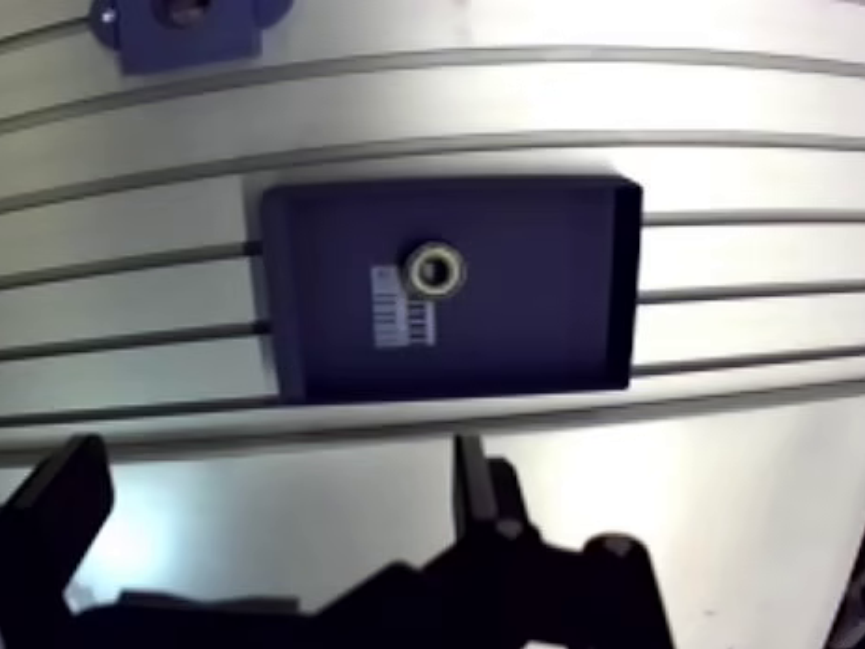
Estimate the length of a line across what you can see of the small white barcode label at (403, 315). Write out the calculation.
Real span ~ 4.0 cm
Endpoints: (401, 281), (405, 346)
Span in the image = sqrt((405 - 401)**2 + (346 - 281)**2) = 65 px
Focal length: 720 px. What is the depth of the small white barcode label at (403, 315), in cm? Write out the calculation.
Depth = focal length * real span / span in the image = 720 * 4.0 / 65 = 44.3 cm
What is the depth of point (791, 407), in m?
0.450
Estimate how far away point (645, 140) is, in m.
0.391
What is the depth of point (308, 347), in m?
0.429
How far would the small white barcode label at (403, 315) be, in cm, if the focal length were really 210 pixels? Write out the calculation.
Depth = focal length * real span / span in the image = 210 * 4.0 / 65 = 12.9 cm
